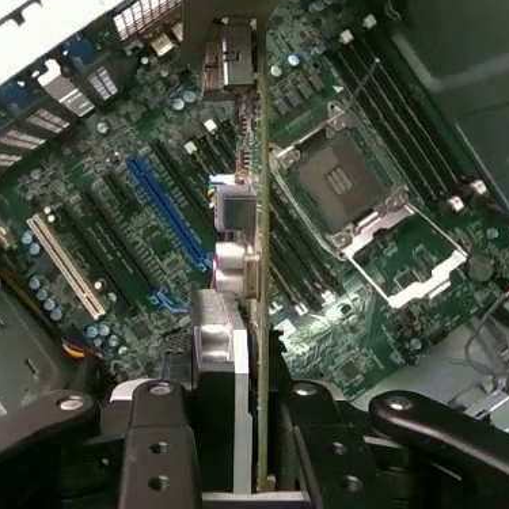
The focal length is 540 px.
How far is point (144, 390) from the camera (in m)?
0.109
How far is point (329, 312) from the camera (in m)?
0.395
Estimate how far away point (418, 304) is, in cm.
39.7
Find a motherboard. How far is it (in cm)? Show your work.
Position in the image: (386, 258)
Endpoints: (138, 63), (375, 385)
Apparent size = √((375 - 138)² + (385 - 63)²) = 400 px
Real size ≈ 29.6 cm
Depth = focal length × real size / apparent size = 540 × 29.6 / 400 = 40.0 cm
